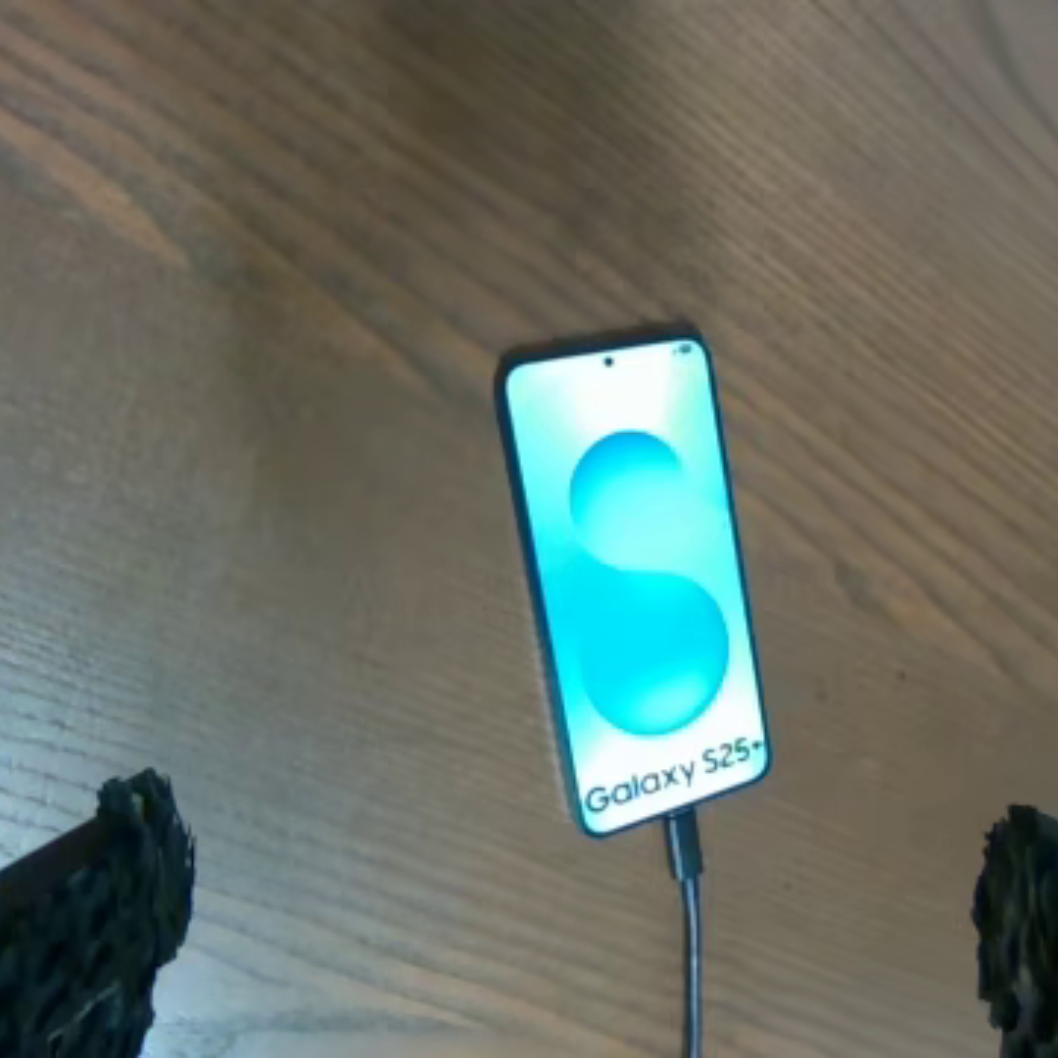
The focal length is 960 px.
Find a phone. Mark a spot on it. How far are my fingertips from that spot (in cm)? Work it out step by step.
Where the fingertips would meet: pixel (574, 868), depth ~ 9.5 cm
Phone: pixel (606, 398), depth ~ 30.5 cm
Forward = object depth - fingertip depth = 30.5 - 9.5 = 21.0 cm
Right of the fingertips ~ 0.8 cm
Down from the fingertips ~ -7.6 cm
Straight-line distance = sqrt(forward**2 + right**2 + down**2) = sqrt(21.0**2 + 0.8**2 + (-7.6)**2) = 22.3 cm
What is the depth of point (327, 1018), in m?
0.28
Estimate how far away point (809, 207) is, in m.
0.34
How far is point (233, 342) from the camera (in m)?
0.27
